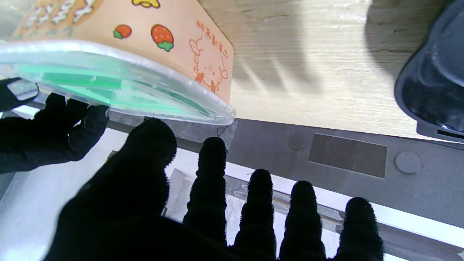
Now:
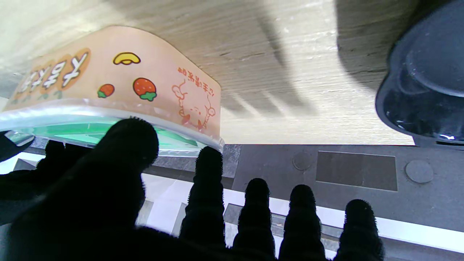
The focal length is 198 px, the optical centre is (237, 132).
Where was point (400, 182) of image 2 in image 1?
[388, 170]
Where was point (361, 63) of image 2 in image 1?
[384, 40]
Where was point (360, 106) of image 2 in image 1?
[369, 89]
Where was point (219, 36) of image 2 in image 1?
out of view
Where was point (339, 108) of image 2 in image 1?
[347, 89]
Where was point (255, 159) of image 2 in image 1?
[252, 134]
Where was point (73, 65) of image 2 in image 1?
[86, 1]
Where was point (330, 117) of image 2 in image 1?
[336, 98]
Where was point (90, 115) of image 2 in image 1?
[104, 55]
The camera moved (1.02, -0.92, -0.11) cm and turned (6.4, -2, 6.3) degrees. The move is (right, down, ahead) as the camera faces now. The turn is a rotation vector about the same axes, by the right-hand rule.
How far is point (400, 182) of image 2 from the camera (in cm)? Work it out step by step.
Same point in image 1: (388, 170)
Lens distortion: small
With the camera's turn undone = (388, 170) rotated by (-6.4, 2, -6.3) degrees = (408, 177)
Disparity in x = 408 - 400 = 8 px, too small to triangulate
Depth by eye ≈ 31.6 cm
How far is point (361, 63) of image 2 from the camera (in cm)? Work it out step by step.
Same point in image 1: (384, 40)
Lens distortion: small
With the camera's turn undone = (384, 40) rotated by (-6.4, 2, -6.3) degrees = (378, 48)
Disparity in x = 378 - 361 = 17 px
Pixels from centre = 378 - 237 = 141 px
Depth = (focal length × move right - pixels from centre × move ahead) / disparity = (198 × 1.02 - 141 × (-0.11)) / 17 = (201.96 - (-15.51)) / 17 = 217.47 / 17 = 12.8 cm
